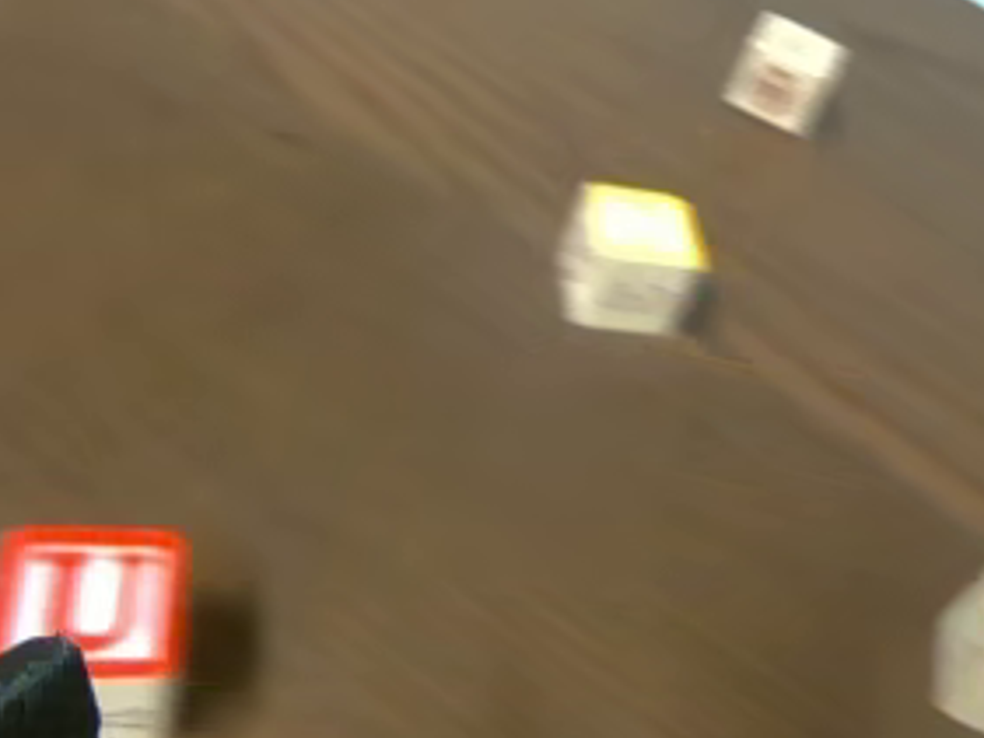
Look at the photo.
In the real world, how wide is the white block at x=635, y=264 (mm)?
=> 45 mm.
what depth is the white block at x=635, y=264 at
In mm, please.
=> 316 mm.
